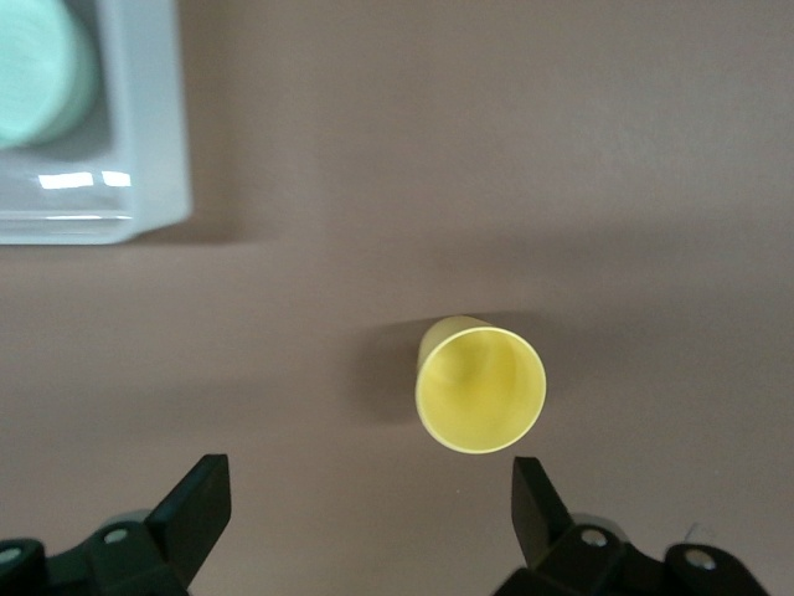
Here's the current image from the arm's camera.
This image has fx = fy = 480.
Using the cup at (480, 379) as the anchor, which vertical direction in the image is the mint-green bowl at (47, 56)? Pick up or down.
1: down 2: up
2

Pick right or left: where is the mint-green bowl at (47, 56) relative to the cup at (480, 379) in the photo?
1: right 2: left
2

